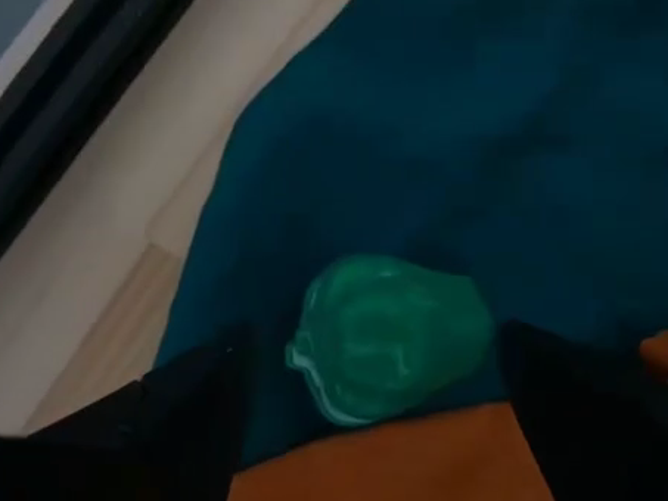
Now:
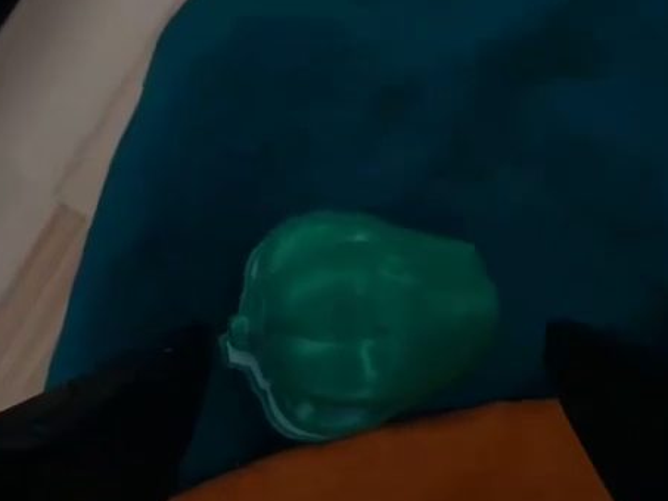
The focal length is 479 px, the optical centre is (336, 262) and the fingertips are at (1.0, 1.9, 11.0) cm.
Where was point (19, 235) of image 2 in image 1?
[117, 265]
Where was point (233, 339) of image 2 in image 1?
[298, 347]
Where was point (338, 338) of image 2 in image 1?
[379, 348]
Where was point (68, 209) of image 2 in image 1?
[155, 247]
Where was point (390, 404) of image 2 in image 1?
[411, 396]
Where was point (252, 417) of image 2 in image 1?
[305, 408]
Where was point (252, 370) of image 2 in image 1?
[310, 371]
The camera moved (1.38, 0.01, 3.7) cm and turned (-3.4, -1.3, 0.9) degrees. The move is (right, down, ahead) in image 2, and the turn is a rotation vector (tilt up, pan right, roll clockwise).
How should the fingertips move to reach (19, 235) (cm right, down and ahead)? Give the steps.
Same point in image 1: (117, 265)
Lens distortion: small
With the camera's turn undone = (117, 265) rotated by (3.4, 1.3, -0.9) degrees = (130, 240)
Shift in x = 130 − 19 = 111 px
Pixels from centre = 130 − 336 = -206 px
Depth = (focal length × move right − pixels from centre × move ahead) / shift = (479 × 1.38 − (-206) × 3.7) / 111 = (661.02 − (-762.2)) / 111 = 1423.22 / 111 = 12.8 cm
Right of the camera = (x − centre x) × depth / focal length = (19 − 336) × 12.8 / 479 = -8.5 cm
Down from the camera = (y − centre y) × depth / focal length = (235 − 262) × 12.8 / 479 = -0.7 cm
From the fingertips = (right, down, depth) − fingertips = (-8.5, -0.7, 12.8) − (1.0, 1.9, 11.0) = (-9.5, -2.6, 1.8) cm
Is that point where the fingertips would close? no
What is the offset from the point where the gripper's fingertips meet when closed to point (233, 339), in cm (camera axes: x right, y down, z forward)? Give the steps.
Same point in image 1: (298, 347)
Lens distortion: small
With the camera's turn undone = (298, 347) rotated by (3.4, 1.3, -0.9) degrees = (310, 318)
Shift in x = 310 − 233 = 77 px
Pixels from centre = 310 − 336 = -26 px
Depth = (focal length × move right − pixels from centre × move ahead) / shift = (479 × 1.38 − (-26) × 3.7) / 77 = (661.02 − (-96.2)) / 77 = 757.22 / 77 = 9.8 cm
Right of the camera = (x − centre x) × depth / focal length = (233 − 336) × 9.8 / 479 = -2.1 cm
Down from the camera = (y − centre y) × depth / focal length = (339 − 262) × 9.8 / 479 = 1.6 cm
From the fingertips = (right, down, depth) − fingertips = (-2.1, 1.6, 9.8) − (1.0, 1.9, 11.0) = (-3.1, -0.3, -1.2) cm
Is that point where the fingertips would close? maybe
